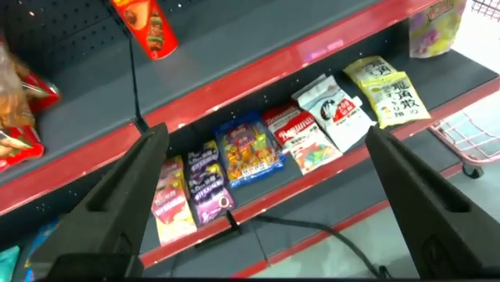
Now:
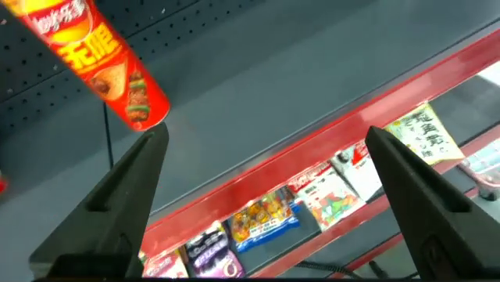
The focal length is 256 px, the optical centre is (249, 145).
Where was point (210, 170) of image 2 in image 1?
[201, 76]
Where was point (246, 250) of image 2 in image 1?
[238, 187]
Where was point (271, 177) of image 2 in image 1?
[242, 81]
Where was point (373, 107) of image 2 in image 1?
[318, 35]
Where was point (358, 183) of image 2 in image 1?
[337, 137]
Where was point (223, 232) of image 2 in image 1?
[220, 174]
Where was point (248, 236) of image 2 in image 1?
[240, 175]
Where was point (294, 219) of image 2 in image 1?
[280, 164]
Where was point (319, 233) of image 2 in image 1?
[301, 176]
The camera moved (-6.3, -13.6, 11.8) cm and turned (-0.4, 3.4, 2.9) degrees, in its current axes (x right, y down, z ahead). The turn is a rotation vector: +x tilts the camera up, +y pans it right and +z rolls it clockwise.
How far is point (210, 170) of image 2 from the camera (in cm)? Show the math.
Same point in image 1: (201, 76)
Lens distortion: small
Without the rotation = (201, 76) rotated by (0.4, -3.4, -2.9) degrees = (181, 76)
Shift in y = 76 - 170 = -94 px
Pixels from centre = 76 - 145 = -69 px
Depth = (focal length × move down - pixels from centre × move ahead) / shift = (256 × (-13.6) - (-69) × 11.8) / (-94) = (-3481.6 - (-814.2)) / (-94) = -2667.4 / (-94) = 28.4 cm
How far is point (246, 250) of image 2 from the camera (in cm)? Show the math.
Same point in image 1: (238, 187)
Lens distortion: small
Without the rotation = (238, 187) rotated by (0.4, -3.4, -2.9) degrees = (225, 186)
Shift in y = 186 - 250 = -64 px
Pixels from centre = 186 - 145 = 41 px
Depth = (focal length × move down - pixels from centre × move ahead) / shift = (256 × (-13.6) - 41 × 11.8) / (-64) = (-3481.6 - 483.8) / (-64) = -3965.4 / (-64) = 62.0 cm
